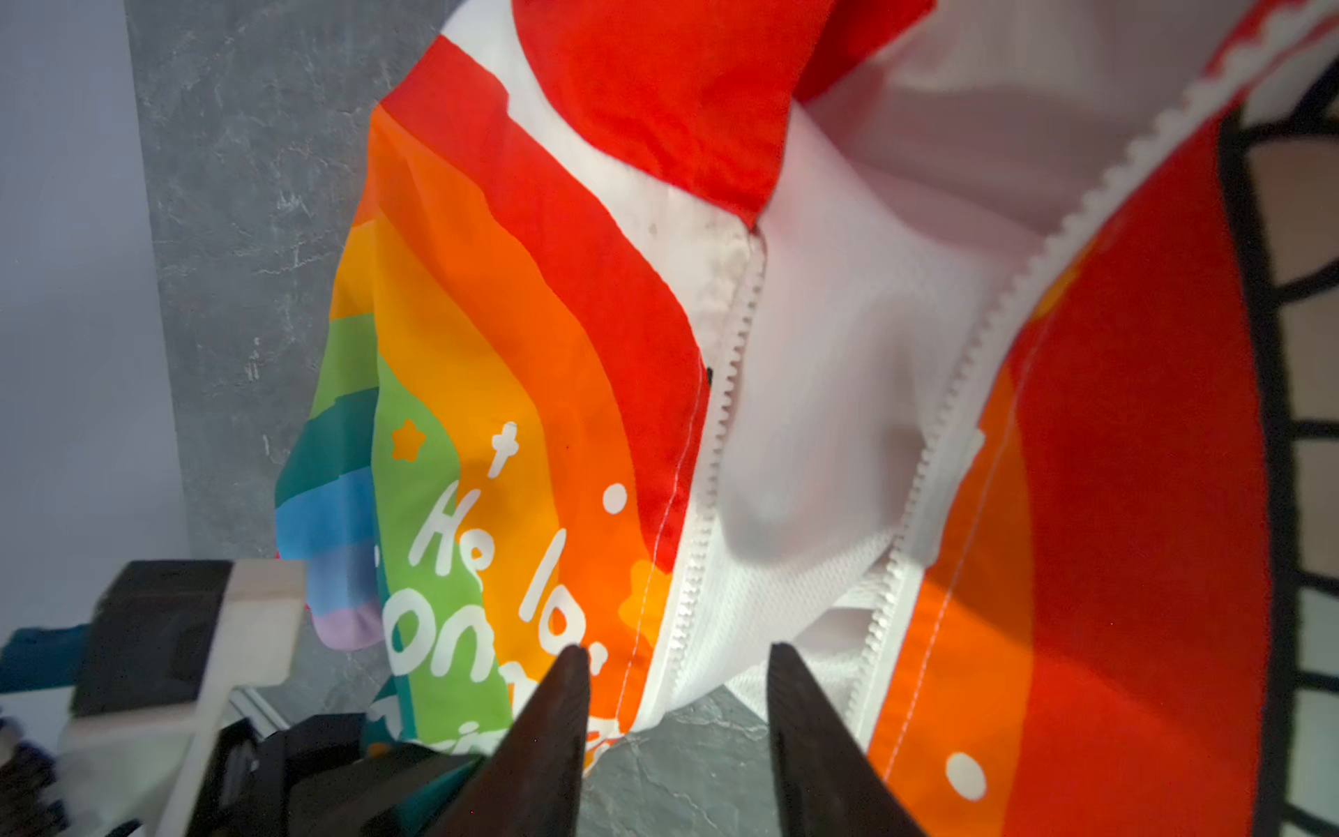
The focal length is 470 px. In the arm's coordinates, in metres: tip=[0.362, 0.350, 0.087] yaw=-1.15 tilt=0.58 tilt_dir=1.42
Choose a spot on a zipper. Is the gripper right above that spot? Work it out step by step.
Zipper: pixel (941, 469)
Spot straight below the gripper: (731, 590)
Error right in the picture ≈ 0.045 m
Error up in the picture ≈ 0.036 m
Picture right, in the arm's axes = (cos(yaw), sin(yaw)) = (cos(-1.15), sin(-1.15)) = (0.408, -0.913)
Picture up, in the arm's axes = (-sin(yaw), cos(yaw)) = (0.913, 0.408)
Move = error right × picture right + error up × picture up = 0.045 × (0.408, -0.913) + 0.036 × (0.913, 0.408) = (0.051, -0.026) m
Target = tip + move = (0.362, 0.350) + (0.051, -0.026) = (0.413, 0.324) m
Length of the move = √(0.051² + (-0.026)²) = 0.057 m
Lined up (within 0.02 m)? 0.057 ≥ 0.02, so no
